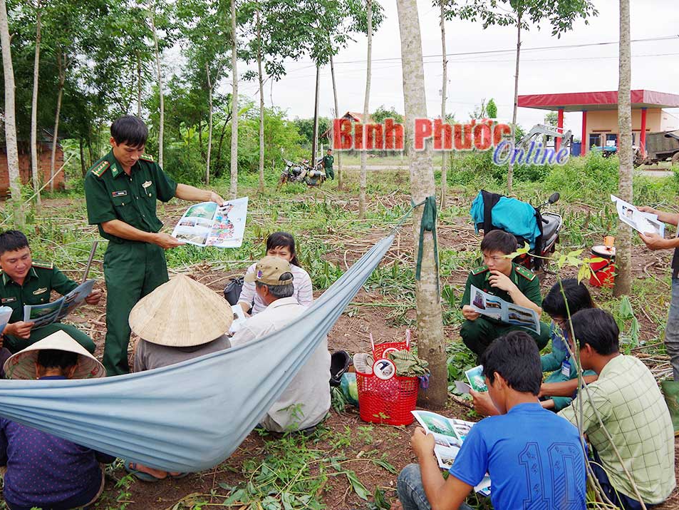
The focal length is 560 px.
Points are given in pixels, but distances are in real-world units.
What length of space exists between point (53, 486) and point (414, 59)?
7.48 feet

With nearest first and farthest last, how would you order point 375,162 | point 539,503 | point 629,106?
point 539,503, point 629,106, point 375,162

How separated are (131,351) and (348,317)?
159cm

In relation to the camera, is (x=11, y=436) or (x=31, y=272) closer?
(x=11, y=436)

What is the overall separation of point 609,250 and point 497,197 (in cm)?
134

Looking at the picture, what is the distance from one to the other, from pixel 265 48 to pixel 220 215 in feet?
34.2

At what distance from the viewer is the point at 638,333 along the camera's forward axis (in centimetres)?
365

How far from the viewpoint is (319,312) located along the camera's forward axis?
2318 mm

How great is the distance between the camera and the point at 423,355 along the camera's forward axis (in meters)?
2.83

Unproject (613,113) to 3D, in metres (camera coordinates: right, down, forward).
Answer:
(10.21, -5.25, 20.80)

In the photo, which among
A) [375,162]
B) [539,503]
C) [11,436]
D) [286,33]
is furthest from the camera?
[375,162]

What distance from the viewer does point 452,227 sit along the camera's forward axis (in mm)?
6812

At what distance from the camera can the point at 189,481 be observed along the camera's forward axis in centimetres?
226

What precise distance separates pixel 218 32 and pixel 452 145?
649cm

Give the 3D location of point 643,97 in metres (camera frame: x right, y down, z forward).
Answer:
(10.34, -5.36, 19.04)

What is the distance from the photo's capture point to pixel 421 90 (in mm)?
2623

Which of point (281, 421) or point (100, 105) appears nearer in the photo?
point (281, 421)

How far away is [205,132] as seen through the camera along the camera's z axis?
20.1 metres

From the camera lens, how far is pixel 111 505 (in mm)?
2124

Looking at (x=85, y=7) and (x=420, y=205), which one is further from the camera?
(x=85, y=7)

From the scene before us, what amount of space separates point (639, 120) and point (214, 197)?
23.3 metres

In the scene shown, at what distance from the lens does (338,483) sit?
88.8 inches

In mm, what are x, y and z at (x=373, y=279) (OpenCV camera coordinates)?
(305, 217, 4982)
